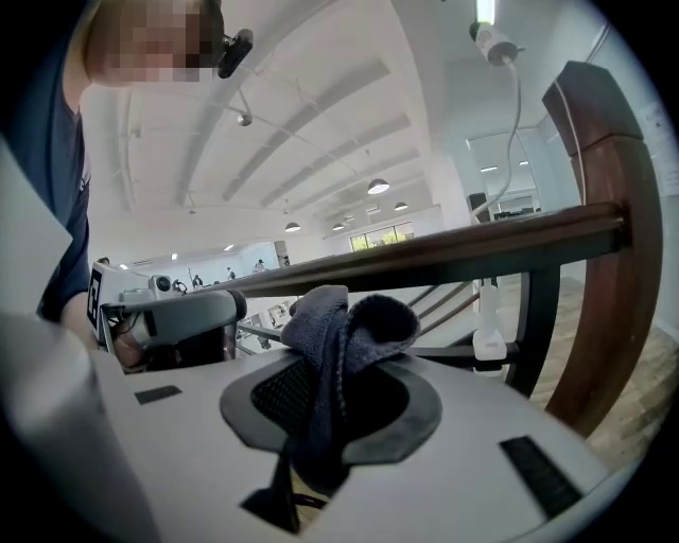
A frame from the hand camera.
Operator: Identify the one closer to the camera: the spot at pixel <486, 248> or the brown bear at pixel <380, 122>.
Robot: I don't see a brown bear.
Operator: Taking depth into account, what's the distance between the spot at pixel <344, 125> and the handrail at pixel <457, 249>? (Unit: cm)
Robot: 395 cm
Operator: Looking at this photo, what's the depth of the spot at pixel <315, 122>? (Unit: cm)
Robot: 251 cm
